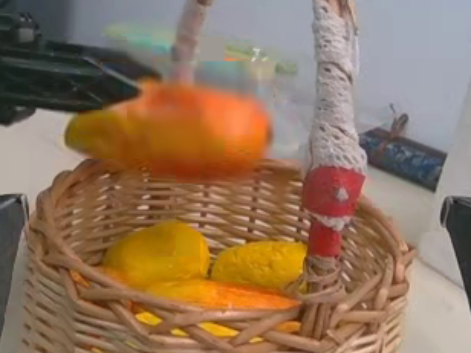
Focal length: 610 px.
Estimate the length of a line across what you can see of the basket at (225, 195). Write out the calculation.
Actual size ~ 18.3 cm
Endpoints: (58, 175), (381, 215)
Size in the image = sqrt((381 - 58)**2 + (215 - 175)**2) = 325 px
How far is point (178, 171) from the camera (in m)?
0.29
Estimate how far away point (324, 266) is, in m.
0.22
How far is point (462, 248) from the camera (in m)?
0.10
